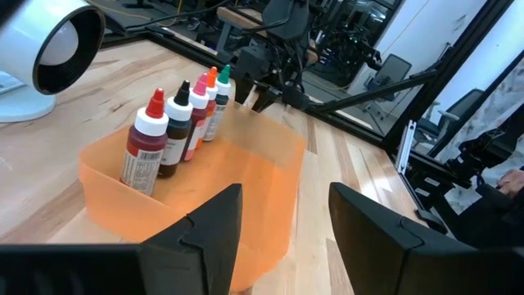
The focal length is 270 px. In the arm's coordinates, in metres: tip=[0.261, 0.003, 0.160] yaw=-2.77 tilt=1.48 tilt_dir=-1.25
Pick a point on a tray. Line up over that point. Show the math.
Tray: at (282, 220)
Where the gripper would land: below the picture
Gap right in the picture ≈ 0.056 m
Gap up in the picture ≈ 0.121 m
Picture right, in the arm's axes = (cos(yaw), sin(yaw)) = (cos(-2.77), sin(-2.77)) = (-0.932, -0.363)
Picture up, in the arm's axes = (-sin(yaw), cos(yaw)) = (0.363, -0.932)
Move = gap right · picture right + gap up · picture up = 0.056 · (-0.932, -0.363) + 0.121 · (0.363, -0.932) = (-0.008, -0.133) m
New position = tip + move = (0.261, 0.003) + (-0.008, -0.133) = (0.253, -0.130) m
Length of the move = √((-0.008)² + (-0.133)²) = 0.133 m
Lined up already (within 0.02 m)? 0.133 ≥ 0.02, so no
